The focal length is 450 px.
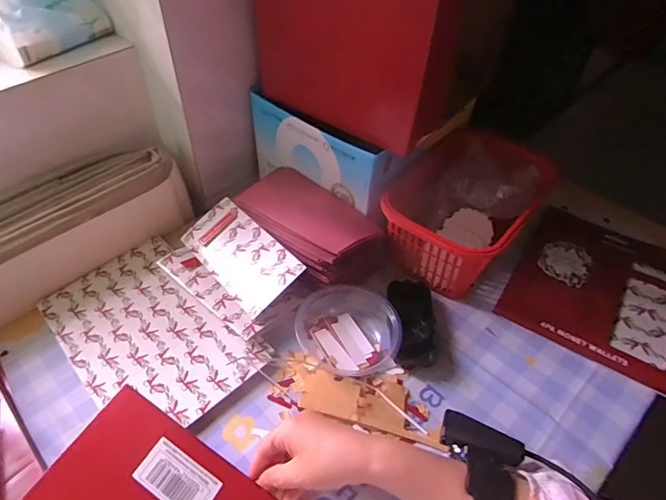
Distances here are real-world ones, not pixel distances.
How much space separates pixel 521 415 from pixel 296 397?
0.778 feet

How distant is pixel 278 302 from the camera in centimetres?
53.7

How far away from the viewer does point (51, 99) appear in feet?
2.374

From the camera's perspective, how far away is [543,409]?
49.3cm

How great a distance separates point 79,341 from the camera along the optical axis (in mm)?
502

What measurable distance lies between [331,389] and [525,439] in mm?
200

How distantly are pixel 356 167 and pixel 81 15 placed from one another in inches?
15.59

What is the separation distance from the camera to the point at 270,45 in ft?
2.005

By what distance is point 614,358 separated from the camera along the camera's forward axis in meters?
0.527

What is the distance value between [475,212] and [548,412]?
9.65 inches

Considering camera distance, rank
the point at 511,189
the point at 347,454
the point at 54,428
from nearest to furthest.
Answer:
the point at 347,454 < the point at 54,428 < the point at 511,189

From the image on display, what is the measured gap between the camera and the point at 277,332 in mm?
530

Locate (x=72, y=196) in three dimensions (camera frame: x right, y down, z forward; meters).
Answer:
(-0.326, -0.067, 0.530)

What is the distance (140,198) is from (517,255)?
52.0 cm

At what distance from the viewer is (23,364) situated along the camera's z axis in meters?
0.494

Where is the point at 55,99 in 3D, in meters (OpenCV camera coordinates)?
(-0.478, -0.260, 0.727)

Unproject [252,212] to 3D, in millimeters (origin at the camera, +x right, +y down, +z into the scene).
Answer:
(-106, -49, 576)

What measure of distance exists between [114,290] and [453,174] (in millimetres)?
461

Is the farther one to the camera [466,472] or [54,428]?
[54,428]

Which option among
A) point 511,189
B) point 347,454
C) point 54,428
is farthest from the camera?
point 511,189

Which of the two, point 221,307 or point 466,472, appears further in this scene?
point 221,307

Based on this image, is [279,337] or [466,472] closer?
[466,472]

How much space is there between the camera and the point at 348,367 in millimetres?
496
